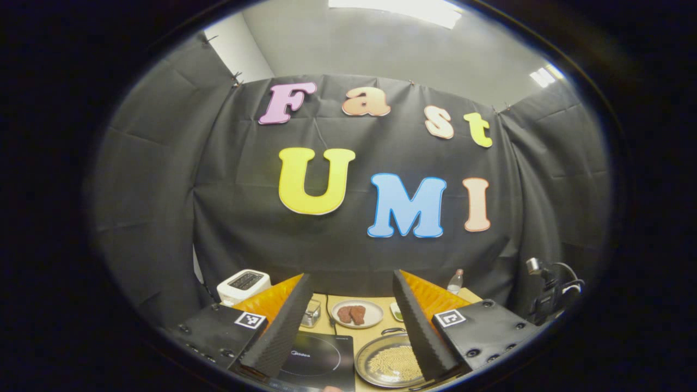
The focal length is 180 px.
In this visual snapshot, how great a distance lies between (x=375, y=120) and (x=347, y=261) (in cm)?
83.3

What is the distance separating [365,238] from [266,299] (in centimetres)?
69.4

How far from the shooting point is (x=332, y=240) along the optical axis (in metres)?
0.76

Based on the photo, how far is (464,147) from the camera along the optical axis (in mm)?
839

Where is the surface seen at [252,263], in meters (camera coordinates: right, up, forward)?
(-0.489, -0.378, 0.736)

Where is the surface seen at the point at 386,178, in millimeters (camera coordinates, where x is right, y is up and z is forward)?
(176, 103, 795)

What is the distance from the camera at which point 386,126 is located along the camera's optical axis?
85.3cm

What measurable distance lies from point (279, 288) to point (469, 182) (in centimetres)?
99.7

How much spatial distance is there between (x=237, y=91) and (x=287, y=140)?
800 millimetres

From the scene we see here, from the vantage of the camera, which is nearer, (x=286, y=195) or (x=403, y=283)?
(x=403, y=283)

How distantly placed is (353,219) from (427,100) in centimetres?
102.0

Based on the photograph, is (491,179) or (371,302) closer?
(371,302)

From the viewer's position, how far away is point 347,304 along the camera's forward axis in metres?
0.64

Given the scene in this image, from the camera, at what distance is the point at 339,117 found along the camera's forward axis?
859 millimetres

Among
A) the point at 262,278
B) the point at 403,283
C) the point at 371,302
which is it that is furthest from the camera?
the point at 371,302

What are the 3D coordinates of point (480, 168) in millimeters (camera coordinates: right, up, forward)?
(790, 202, 809)

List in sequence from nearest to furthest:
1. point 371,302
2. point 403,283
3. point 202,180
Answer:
point 403,283 < point 371,302 < point 202,180

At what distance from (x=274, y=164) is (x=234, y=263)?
0.64 meters

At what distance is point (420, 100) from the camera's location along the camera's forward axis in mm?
919

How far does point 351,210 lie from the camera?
775 mm

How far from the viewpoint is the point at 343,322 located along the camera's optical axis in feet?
1.67

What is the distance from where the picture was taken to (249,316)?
6.2 cm
